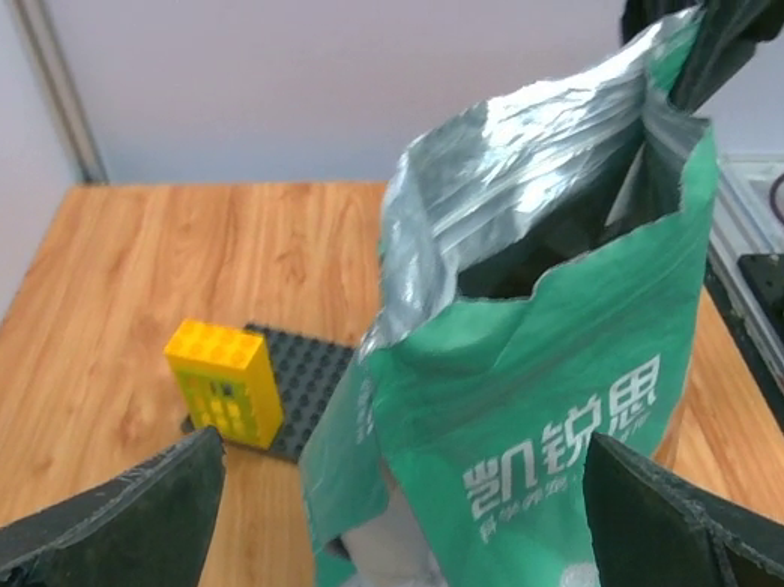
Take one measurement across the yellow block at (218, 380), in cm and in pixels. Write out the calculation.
Physical size ≈ 8.0 cm
Edge pixels: (171, 368), (277, 395)
Size in the image = √((277 − 171)² + (395 − 368)²) = 109 px
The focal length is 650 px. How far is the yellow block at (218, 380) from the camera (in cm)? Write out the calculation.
Depth = focal length × physical size / size in the image = 650 × 8.0 / 109 = 47.7 cm
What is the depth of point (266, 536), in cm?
48.2
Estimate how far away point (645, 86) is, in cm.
19.5
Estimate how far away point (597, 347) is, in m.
0.143
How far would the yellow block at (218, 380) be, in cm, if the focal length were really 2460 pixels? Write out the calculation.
Depth = focal length × physical size / size in the image = 2460 × 8.0 / 109 = 180.6 cm
